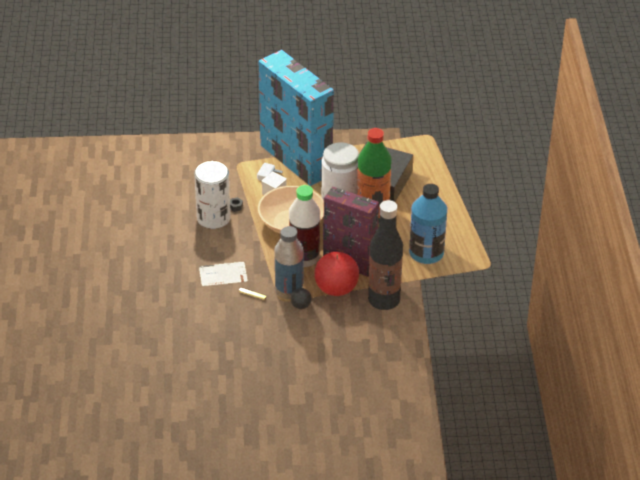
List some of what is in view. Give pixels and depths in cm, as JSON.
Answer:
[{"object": "jar", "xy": [340, 168], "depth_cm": 327.9}, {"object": "bottle", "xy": [374, 169], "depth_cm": 324.7}]

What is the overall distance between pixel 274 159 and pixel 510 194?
1.034m

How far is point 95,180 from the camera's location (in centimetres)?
343.3

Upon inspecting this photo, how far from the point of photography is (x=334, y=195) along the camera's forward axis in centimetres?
315.9

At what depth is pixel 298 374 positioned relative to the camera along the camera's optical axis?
3049 millimetres

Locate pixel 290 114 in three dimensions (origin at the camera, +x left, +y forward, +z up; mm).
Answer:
(58, 3361, 247)

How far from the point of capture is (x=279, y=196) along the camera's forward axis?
3362 millimetres

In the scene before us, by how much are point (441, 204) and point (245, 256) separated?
0.390 meters

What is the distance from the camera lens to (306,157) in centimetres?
338.4

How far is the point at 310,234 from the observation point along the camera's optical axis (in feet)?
10.496

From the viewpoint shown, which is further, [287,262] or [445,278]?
[445,278]

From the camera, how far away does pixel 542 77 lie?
4702mm

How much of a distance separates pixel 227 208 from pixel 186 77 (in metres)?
1.444

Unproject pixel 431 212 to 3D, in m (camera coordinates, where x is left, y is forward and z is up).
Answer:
(-0.207, 3.183, 0.051)

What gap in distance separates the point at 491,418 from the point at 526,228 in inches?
25.18

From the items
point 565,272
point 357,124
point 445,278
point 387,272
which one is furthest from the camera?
point 357,124

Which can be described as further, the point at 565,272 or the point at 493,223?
the point at 493,223

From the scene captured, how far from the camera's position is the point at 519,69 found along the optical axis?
472.8 centimetres
